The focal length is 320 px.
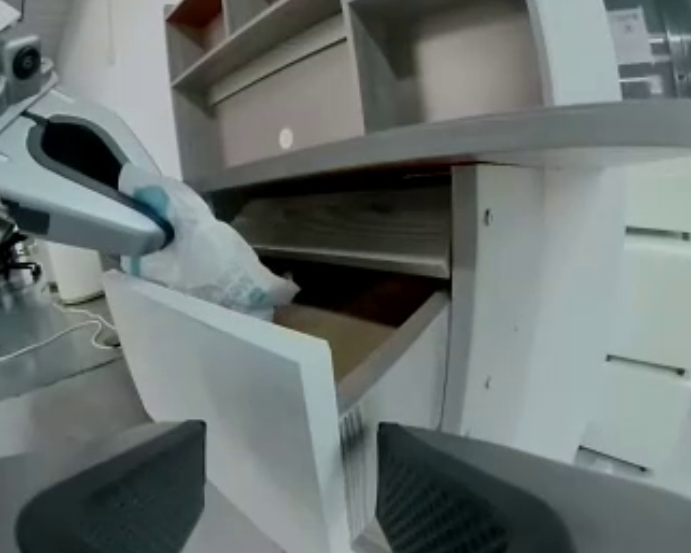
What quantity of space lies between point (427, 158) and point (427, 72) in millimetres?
501

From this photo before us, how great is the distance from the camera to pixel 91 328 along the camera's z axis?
3.305 ft

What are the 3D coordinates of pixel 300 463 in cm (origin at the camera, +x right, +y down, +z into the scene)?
(-1.2, 5.7, 9.1)

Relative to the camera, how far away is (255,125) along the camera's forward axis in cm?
76.9

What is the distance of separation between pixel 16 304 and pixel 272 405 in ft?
7.665

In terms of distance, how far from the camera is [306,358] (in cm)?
7.7

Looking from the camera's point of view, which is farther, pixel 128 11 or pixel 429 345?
pixel 128 11

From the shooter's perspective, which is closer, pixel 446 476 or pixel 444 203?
pixel 446 476

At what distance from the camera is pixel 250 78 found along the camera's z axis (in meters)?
0.719

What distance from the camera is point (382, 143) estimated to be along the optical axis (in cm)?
11.3

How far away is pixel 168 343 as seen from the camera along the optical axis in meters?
0.130

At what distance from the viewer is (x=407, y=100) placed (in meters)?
0.529

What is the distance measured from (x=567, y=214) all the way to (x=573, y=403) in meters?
0.302

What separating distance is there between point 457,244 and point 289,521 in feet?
0.460

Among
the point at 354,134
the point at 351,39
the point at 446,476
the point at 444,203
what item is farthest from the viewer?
the point at 354,134

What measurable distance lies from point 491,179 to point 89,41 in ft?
8.930

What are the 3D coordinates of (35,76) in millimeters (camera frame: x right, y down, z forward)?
(-155, -105, 104)

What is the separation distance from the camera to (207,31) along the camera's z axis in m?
0.771

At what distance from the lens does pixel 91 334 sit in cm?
95.4

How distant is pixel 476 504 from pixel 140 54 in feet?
5.540

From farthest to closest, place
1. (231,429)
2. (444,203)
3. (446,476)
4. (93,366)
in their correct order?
(93,366) → (444,203) → (231,429) → (446,476)

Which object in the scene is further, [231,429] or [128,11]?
[128,11]

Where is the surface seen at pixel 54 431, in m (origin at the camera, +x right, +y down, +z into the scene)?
(-0.612, 0.348, 0.495)
